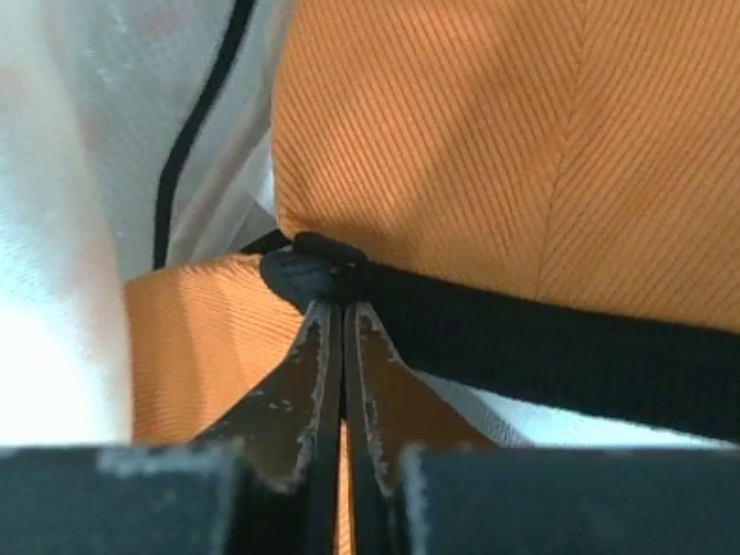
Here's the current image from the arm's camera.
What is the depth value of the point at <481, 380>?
6.0 inches
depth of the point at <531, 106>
5.9 inches
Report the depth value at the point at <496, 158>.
6.0 inches
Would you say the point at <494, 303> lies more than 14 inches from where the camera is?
No
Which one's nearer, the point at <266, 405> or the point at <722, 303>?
The point at <266, 405>
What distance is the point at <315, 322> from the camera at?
5.1 inches
